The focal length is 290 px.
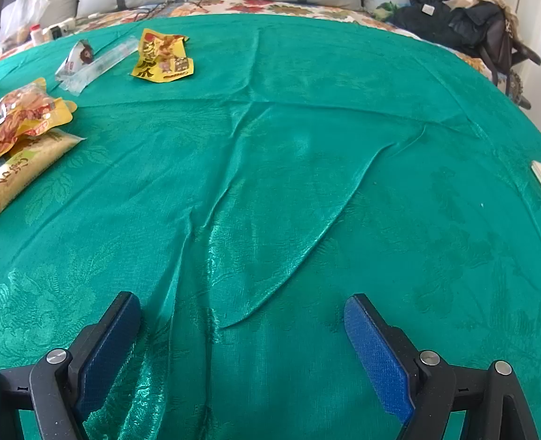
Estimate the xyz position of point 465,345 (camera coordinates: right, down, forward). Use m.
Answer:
(0.099, 0.061, 0.110)

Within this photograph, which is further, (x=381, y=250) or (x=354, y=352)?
(x=381, y=250)

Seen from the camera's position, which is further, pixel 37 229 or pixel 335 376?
pixel 37 229

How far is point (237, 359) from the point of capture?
0.343ft

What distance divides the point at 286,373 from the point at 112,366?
6.5cm

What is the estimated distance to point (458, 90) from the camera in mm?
309

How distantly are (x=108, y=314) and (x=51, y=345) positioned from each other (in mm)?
48

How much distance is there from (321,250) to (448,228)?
88mm

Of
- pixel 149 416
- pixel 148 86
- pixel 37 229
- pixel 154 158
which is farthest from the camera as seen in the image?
pixel 148 86

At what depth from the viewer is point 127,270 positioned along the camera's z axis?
0.124 meters

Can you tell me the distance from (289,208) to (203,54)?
0.249 meters

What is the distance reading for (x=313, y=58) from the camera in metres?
0.302

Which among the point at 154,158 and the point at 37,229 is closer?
the point at 37,229

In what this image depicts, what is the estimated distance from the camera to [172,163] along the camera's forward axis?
0.171 metres

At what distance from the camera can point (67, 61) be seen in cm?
24.5

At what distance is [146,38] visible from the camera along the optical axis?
31.3cm

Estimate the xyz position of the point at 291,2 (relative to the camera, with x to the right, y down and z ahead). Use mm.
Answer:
(113, -887, 945)

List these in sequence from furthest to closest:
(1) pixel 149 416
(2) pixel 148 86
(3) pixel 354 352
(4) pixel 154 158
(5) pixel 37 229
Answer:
(2) pixel 148 86, (4) pixel 154 158, (5) pixel 37 229, (3) pixel 354 352, (1) pixel 149 416

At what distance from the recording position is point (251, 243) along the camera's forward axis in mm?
139

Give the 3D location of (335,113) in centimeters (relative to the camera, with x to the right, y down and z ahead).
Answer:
(5.4, -8.6, 22.0)

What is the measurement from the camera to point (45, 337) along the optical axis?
96 millimetres

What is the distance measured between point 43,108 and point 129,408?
0.768 ft

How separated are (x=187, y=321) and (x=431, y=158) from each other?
0.202 meters
